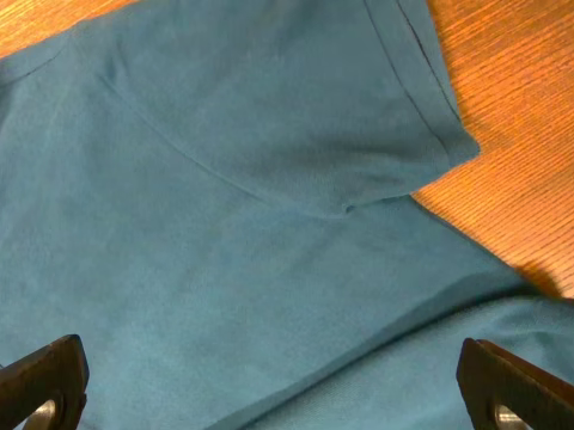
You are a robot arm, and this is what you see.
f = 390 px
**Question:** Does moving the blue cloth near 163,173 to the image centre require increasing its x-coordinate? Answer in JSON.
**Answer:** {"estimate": "yes"}

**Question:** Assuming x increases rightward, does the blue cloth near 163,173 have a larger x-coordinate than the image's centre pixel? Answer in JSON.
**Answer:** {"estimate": "no"}

